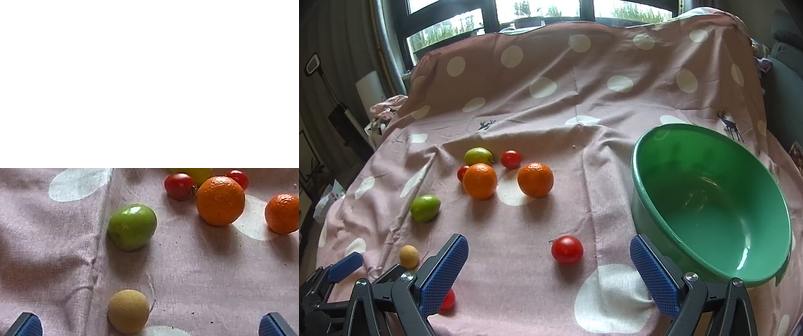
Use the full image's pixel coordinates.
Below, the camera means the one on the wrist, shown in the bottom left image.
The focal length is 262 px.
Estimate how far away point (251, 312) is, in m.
0.187
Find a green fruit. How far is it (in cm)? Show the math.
Pixel: (132, 227)
Edges: (120, 249), (142, 204)
Apparent size = sqrt((142 - 120)^2 + (249 - 204)^2) = 50 px
Physical size ≈ 3.9 cm
Depth = focal length * physical size / apparent size = 262 * 3.9 / 50 = 20.4 cm
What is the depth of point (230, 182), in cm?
22.2
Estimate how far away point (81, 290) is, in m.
0.143
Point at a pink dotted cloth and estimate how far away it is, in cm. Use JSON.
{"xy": [4, 227], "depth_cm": 18.1}
